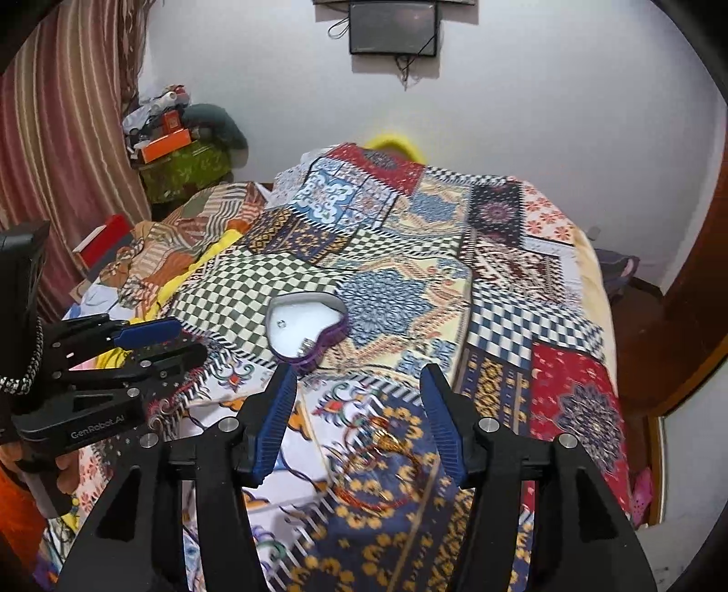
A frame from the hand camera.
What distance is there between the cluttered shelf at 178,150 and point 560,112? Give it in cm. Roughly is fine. 191 cm
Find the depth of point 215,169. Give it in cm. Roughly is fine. 142 cm
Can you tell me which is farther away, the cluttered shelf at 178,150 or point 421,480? the cluttered shelf at 178,150
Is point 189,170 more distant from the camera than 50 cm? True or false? true
